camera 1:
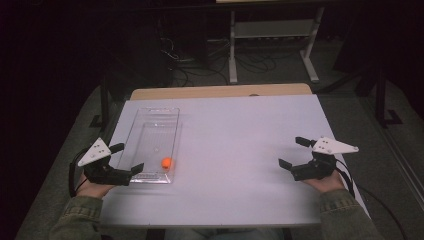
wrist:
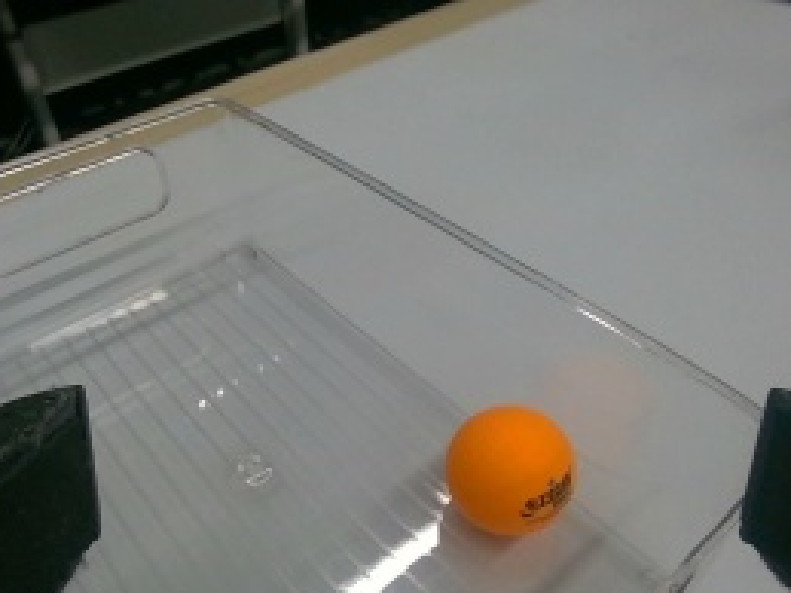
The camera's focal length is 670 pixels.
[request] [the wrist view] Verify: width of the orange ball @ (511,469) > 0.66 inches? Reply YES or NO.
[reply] YES.
